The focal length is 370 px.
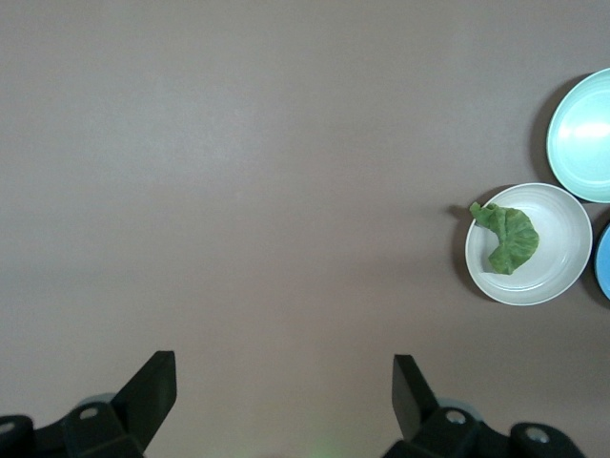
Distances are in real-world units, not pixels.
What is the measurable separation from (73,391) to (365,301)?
1.811ft

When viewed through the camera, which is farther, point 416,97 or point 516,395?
point 516,395

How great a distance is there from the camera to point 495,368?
2.096ft

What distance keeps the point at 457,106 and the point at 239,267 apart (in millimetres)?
431

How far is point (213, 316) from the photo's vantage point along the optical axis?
63.4 centimetres

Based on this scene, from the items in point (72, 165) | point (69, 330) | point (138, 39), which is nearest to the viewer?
point (138, 39)

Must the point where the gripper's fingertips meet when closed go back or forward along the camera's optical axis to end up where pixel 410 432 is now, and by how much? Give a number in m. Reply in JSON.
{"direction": "back", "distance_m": 0.048}

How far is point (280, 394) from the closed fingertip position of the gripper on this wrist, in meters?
0.543

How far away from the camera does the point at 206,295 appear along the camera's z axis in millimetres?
628

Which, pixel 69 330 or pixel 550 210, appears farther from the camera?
pixel 69 330

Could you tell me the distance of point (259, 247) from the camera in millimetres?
611

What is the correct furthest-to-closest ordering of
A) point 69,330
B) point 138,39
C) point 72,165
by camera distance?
point 69,330
point 72,165
point 138,39

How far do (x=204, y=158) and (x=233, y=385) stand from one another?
39.6 cm

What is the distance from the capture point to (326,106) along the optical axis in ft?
1.870

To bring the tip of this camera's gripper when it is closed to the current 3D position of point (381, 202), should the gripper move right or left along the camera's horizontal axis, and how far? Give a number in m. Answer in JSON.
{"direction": "right", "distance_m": 0.129}

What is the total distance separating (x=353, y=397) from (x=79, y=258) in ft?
1.741

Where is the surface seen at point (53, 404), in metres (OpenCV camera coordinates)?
(-0.465, 0.313, 0.670)

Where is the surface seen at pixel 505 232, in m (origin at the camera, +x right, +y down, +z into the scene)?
(0.309, -0.001, 0.574)

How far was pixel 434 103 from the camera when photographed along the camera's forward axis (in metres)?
0.566

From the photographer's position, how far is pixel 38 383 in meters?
0.663

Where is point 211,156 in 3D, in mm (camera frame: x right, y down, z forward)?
(-154, -123, 587)

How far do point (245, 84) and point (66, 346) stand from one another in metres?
0.551

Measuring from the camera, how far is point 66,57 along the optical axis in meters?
0.565

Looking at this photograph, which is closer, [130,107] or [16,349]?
[130,107]

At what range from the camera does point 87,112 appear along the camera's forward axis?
0.579 metres

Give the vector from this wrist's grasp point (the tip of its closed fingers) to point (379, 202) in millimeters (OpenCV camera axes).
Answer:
(126, -111, 430)

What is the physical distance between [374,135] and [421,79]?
0.108 m
